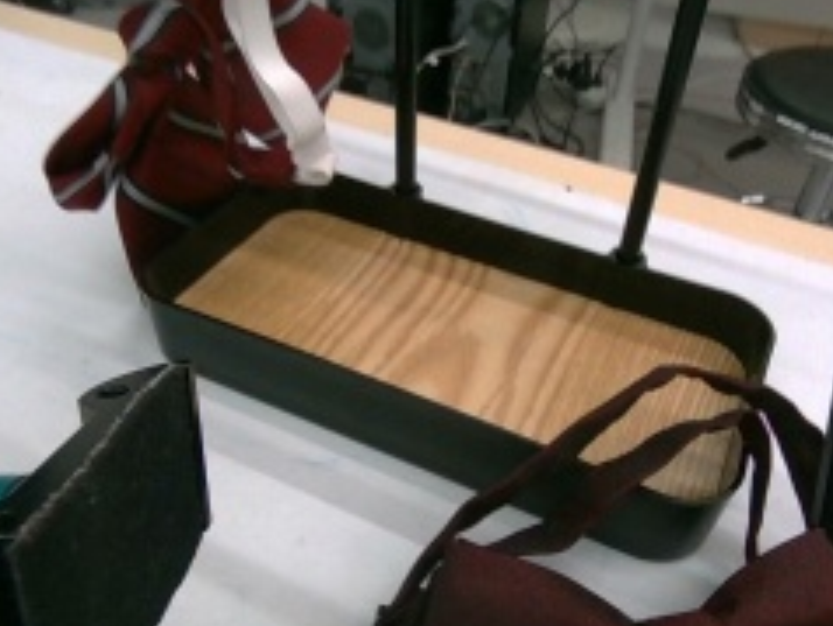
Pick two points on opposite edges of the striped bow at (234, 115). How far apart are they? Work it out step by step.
True size ~ 7.0 cm
Opposite edges: (127, 56), (335, 172)
Size in pixels = sqrt((335 - 127)**2 + (172 - 56)**2) = 238 px
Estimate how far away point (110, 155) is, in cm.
22.9
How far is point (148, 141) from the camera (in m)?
0.248
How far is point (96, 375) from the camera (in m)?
0.258
